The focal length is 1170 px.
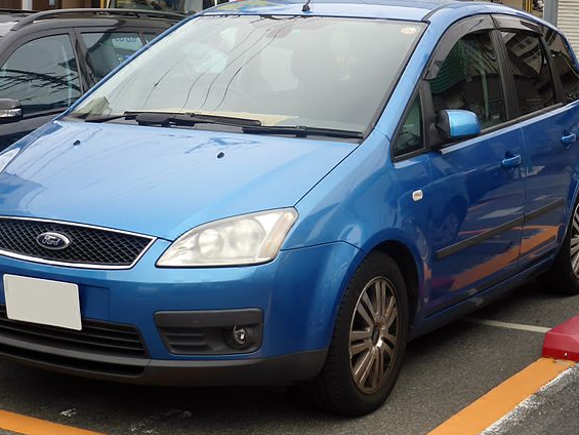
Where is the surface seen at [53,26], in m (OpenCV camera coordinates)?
(-1.45, -1.18, 7.20)

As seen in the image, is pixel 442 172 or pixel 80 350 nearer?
pixel 80 350

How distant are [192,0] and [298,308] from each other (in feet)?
46.1

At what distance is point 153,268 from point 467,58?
219 centimetres

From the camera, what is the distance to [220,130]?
4931 millimetres

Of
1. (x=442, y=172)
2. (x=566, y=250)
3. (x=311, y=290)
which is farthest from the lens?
(x=566, y=250)

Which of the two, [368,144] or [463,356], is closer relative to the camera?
[368,144]

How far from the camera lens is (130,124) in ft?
16.8

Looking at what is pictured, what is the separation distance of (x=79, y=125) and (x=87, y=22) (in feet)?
8.15

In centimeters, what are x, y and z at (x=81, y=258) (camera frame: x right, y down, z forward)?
(-75, 15, 422)

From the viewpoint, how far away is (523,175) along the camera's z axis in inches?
228

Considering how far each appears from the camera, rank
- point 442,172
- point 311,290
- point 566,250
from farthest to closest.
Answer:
point 566,250 → point 442,172 → point 311,290

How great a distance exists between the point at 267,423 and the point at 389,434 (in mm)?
475

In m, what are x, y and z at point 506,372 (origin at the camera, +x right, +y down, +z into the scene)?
(0.99, 0.71, 5.37)

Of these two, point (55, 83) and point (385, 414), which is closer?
point (385, 414)

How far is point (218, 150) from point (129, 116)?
2.36 feet

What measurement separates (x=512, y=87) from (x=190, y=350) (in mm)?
2578

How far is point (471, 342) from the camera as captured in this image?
19.3ft

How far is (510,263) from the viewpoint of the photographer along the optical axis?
19.1 ft

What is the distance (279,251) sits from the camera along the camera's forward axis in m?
4.15

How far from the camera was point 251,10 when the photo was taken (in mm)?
5837

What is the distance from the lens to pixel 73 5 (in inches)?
1099

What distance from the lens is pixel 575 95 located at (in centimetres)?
682
